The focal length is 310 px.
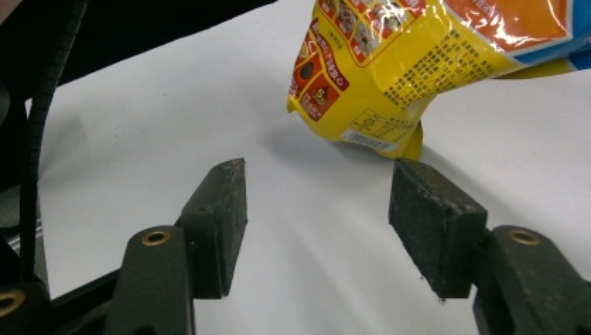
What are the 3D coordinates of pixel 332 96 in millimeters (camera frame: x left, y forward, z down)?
(-18, 151, -35)

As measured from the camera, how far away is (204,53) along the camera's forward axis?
0.345 meters

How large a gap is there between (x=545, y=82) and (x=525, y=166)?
0.316 ft

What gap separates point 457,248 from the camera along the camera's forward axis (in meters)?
0.073

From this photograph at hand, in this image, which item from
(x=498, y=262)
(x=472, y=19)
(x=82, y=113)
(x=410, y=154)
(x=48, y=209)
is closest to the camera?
(x=498, y=262)

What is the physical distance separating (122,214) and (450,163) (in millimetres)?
224

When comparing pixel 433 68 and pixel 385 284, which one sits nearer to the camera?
pixel 433 68

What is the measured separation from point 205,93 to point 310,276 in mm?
205

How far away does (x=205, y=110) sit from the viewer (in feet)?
0.902

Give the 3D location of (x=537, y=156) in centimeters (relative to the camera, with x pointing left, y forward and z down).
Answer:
(-15.3, 19.3, -0.7)

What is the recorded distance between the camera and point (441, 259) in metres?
0.076

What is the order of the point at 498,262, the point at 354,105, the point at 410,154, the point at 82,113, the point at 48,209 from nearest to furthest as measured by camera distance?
the point at 498,262 < the point at 354,105 < the point at 410,154 < the point at 48,209 < the point at 82,113

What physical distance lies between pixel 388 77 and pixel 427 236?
0.244 ft

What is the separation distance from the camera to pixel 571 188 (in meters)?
0.175

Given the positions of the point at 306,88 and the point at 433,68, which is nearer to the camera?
the point at 433,68

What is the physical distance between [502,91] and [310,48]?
177mm

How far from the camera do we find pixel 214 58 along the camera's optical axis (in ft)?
1.097

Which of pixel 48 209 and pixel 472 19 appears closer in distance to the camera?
pixel 472 19

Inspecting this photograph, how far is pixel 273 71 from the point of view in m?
0.303

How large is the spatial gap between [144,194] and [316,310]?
0.146m

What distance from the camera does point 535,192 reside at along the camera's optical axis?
176 millimetres

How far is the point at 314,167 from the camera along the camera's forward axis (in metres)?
0.213

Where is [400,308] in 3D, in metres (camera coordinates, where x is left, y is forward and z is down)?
(-0.050, 0.146, 0.067)
